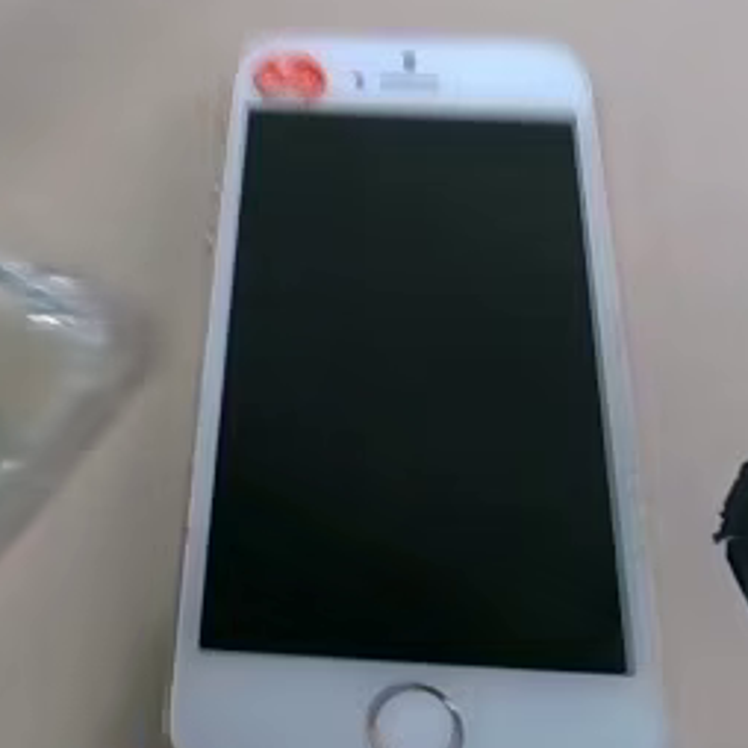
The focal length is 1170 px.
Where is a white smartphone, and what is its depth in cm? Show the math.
Location: (413, 422)
Edge pixels: (199, 409), (628, 440)
Span in pixels = sqrt((628 - 199)^2 + (440 - 409)^2) = 430 px
Real span ≈ 5.4 cm
Depth = focal length * real span / span in pixels = 1170 * 5.4 / 430 = 14.7 cm
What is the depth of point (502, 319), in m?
0.154
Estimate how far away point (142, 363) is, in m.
0.156
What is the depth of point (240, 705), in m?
0.128
